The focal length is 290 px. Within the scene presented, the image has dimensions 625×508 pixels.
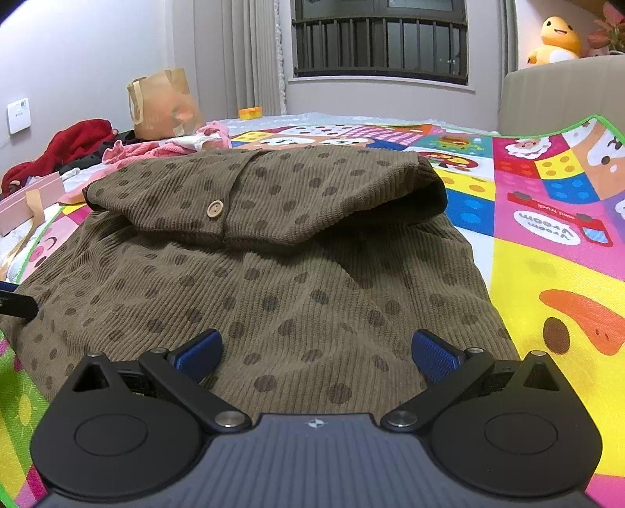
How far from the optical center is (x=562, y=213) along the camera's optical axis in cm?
27.6

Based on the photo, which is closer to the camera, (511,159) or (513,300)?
(513,300)

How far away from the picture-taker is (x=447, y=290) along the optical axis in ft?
0.527

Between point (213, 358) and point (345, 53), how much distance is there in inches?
98.64

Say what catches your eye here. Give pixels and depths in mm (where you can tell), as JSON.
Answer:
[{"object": "button", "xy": [214, 209], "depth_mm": 200}, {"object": "red garment", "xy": [66, 149]}, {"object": "pink box", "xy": [27, 203]}]

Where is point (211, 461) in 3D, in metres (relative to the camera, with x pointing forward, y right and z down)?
(0.040, -0.018, 0.035)

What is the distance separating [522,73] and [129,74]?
6.661 feet

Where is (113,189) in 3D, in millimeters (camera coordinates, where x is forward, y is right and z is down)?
(207, -179, -66)

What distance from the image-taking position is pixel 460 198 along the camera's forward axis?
30.3 centimetres

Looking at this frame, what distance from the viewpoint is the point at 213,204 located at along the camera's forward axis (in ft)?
0.660

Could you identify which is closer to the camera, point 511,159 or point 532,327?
point 532,327

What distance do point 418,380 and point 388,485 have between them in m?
0.089

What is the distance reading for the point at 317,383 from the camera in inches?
4.38

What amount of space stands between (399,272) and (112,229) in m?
0.239

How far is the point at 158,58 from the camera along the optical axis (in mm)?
1367

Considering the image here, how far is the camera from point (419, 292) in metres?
0.161

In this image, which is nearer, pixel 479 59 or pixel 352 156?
pixel 352 156

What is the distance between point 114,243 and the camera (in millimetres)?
202
